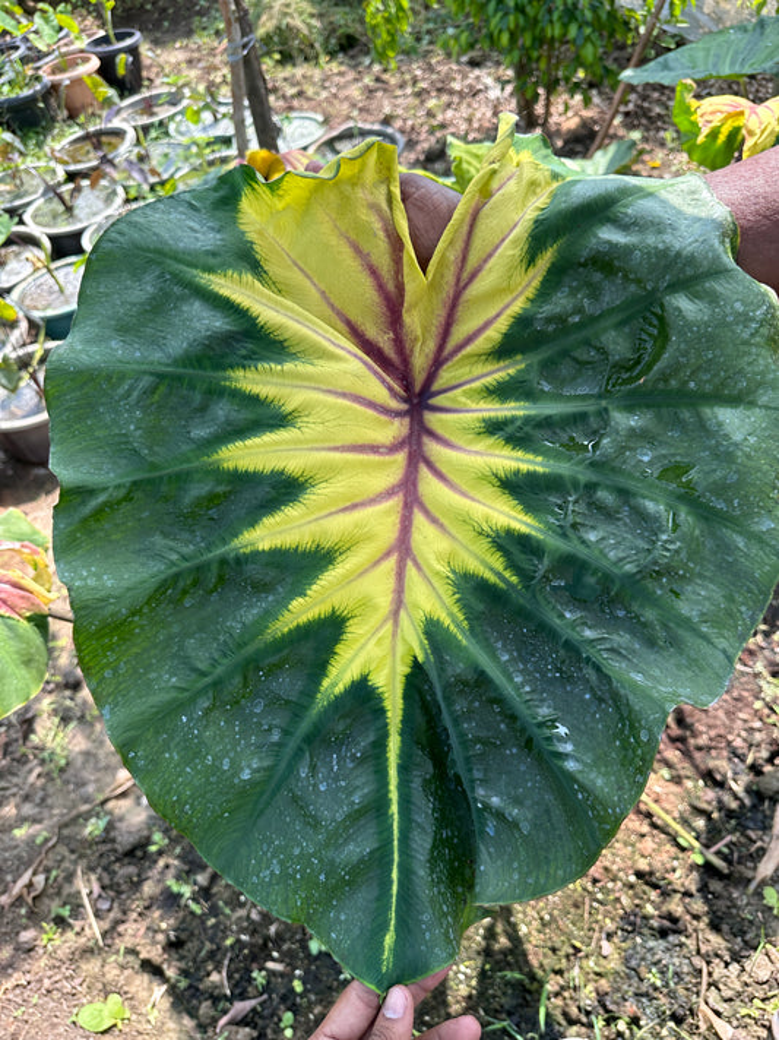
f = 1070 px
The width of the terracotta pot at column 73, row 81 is fourteen centimetres.
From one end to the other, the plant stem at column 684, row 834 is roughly eleven centimetres.
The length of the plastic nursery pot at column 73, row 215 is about eighteen centimetres.
